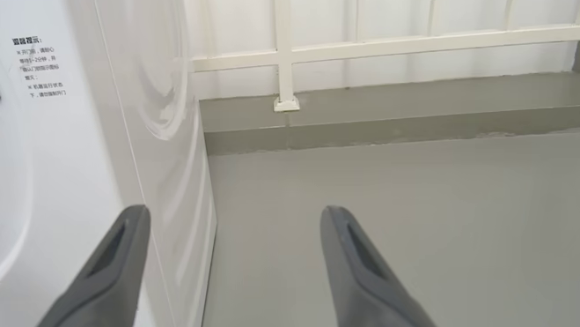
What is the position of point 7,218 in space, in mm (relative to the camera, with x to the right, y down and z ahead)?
(-267, 53, 379)

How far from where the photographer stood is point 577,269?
0.772 m

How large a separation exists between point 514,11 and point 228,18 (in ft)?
2.366

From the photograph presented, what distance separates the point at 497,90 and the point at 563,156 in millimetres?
266

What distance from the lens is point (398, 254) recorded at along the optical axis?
81.4 cm

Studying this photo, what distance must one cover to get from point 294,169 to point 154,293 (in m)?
0.670

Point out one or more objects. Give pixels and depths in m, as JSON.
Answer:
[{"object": "white railing", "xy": [450, 40], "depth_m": 1.157}]

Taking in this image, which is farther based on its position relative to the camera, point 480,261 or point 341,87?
point 341,87

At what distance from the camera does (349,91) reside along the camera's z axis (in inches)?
51.94

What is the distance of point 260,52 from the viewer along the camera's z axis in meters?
1.148

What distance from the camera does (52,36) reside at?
0.931 ft

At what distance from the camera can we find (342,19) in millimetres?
1182

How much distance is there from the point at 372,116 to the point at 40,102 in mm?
952

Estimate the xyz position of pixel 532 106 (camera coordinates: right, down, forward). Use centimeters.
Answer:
(59.4, -14.2, 116.7)

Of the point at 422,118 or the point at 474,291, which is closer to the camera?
the point at 474,291

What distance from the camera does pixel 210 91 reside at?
1285 mm

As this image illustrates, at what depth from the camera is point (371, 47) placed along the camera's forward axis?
1.158 metres

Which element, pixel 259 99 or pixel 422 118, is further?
pixel 259 99
